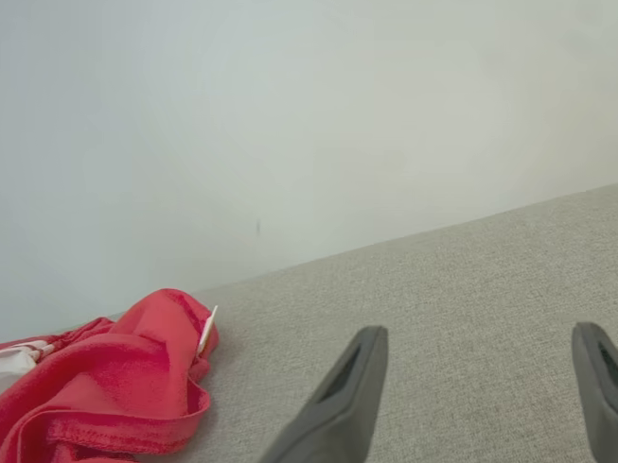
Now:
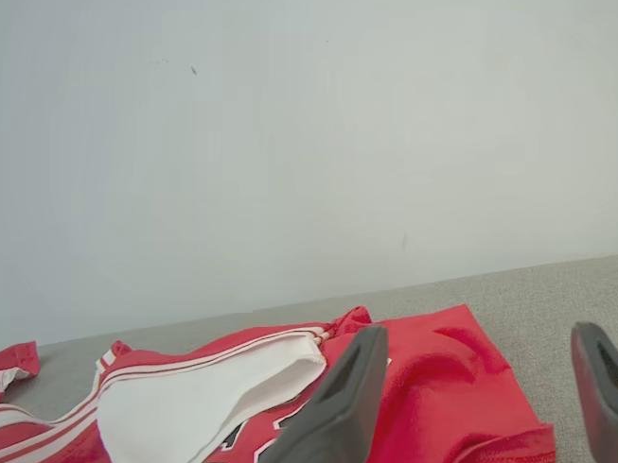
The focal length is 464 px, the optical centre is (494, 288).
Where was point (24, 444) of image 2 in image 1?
out of view
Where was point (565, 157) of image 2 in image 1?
[417, 125]
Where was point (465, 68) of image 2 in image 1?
[295, 35]
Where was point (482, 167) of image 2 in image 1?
[330, 142]
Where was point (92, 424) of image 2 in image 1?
out of view
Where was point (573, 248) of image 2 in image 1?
[440, 219]
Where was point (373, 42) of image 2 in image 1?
[185, 10]
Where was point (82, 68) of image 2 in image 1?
out of view
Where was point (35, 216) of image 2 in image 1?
out of view
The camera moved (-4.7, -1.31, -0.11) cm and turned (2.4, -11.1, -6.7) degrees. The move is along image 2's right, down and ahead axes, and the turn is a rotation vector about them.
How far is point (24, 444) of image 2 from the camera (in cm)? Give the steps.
Match in image 1: out of view, so can't triangulate
Depth by eye: about 25.0 cm
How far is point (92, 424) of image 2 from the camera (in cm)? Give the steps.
Match in image 1: out of view, so can't triangulate
Depth by eye: about 27.4 cm
